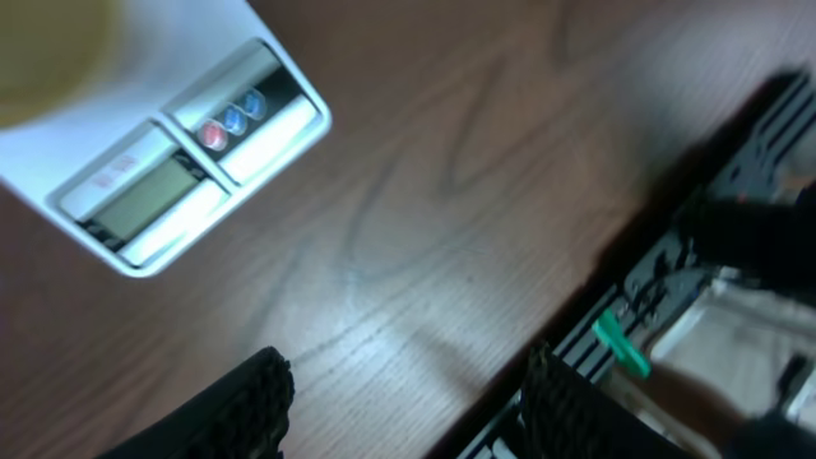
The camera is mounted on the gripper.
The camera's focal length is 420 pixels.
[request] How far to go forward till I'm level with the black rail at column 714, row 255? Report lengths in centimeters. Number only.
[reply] 23.1
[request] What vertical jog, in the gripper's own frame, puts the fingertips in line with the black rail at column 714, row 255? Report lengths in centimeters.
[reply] 9.9 down
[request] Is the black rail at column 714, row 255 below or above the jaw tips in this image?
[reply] above
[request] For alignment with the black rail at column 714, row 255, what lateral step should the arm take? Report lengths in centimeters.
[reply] 25.6 to the right
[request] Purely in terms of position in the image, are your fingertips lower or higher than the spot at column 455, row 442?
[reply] higher
